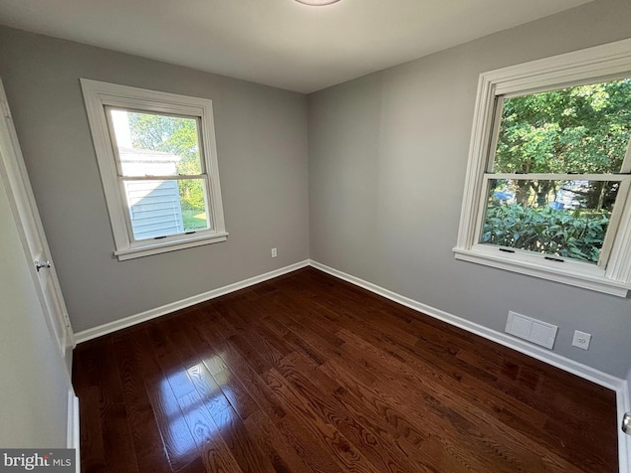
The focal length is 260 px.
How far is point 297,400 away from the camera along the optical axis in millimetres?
1620

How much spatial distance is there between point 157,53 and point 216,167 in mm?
994

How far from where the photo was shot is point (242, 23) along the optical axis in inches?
65.3

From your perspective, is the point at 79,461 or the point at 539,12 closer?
the point at 79,461

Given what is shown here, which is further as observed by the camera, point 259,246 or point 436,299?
point 259,246

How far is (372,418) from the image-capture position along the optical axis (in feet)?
4.92

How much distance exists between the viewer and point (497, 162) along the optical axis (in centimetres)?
200

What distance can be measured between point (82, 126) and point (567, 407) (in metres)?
3.80

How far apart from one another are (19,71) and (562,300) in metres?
3.98

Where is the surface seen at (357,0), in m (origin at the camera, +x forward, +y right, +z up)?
(1.44, 0.24, 1.33)

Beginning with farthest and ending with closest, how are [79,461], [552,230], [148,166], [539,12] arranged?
[148,166], [552,230], [539,12], [79,461]

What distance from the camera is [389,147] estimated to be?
2.54m

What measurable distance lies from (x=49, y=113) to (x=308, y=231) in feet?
8.91

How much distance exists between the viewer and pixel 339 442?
137 centimetres

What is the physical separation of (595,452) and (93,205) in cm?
359

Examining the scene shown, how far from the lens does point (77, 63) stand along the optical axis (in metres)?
1.87

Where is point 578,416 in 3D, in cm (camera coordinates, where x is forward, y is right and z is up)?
(150, 154, -106)

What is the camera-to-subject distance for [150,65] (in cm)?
217

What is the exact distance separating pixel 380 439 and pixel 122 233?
97.1 inches

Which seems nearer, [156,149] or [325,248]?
[156,149]

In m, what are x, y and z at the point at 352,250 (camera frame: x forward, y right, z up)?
(3.15, 0.46, -0.18)

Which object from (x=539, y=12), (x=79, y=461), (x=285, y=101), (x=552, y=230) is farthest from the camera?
(x=285, y=101)

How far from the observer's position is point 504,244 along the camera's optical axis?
2.08 meters
